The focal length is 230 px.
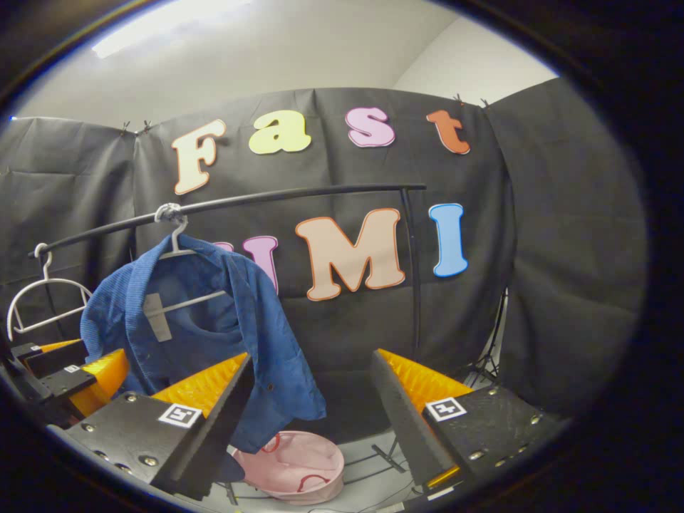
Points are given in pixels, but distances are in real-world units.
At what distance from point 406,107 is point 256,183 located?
747 millimetres

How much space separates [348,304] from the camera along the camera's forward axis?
0.780m

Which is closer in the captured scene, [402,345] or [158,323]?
[158,323]

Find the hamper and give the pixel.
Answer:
(293, 467)

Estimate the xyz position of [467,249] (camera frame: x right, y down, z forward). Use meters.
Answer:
(0.499, -0.036, 0.801)

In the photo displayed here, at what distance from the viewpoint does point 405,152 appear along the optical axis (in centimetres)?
77.4

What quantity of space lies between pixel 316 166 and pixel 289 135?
0.611 feet

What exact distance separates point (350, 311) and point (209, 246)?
56.6cm

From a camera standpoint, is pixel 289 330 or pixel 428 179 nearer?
pixel 289 330

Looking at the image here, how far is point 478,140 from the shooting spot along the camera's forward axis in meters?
0.804

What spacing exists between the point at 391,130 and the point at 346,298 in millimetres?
759

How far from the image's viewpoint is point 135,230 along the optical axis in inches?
24.82

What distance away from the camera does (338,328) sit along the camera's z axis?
2.557ft

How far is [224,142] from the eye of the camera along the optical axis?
693mm

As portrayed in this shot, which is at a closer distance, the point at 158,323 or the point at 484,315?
the point at 158,323

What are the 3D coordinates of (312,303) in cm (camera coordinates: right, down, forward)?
(-9.9, 18.3, 76.4)

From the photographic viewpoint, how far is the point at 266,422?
1.241ft

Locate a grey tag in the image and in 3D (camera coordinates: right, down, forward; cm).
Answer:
(157, 325), at (-25.9, 11.4, 23.2)

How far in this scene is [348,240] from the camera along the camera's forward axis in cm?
75.6
